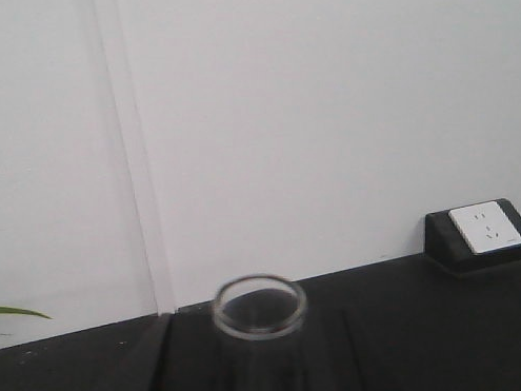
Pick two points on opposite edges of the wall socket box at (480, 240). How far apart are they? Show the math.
True size: about 10.9 cm
Endpoints: (473, 204), (486, 267)
Apparent size = sqrt((486 - 473)^2 + (267 - 204)^2) = 64 px
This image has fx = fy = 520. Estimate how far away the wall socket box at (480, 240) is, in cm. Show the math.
Depth = focal length * true size / apparent size = 520 * 10.9 / 64 = 88.6 cm
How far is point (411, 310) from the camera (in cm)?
71.9
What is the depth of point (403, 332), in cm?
67.4
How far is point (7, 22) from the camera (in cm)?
60.9
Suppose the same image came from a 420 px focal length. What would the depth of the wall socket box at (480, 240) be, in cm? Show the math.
Depth = focal length * true size / apparent size = 420 * 10.9 / 64 = 71.5 cm
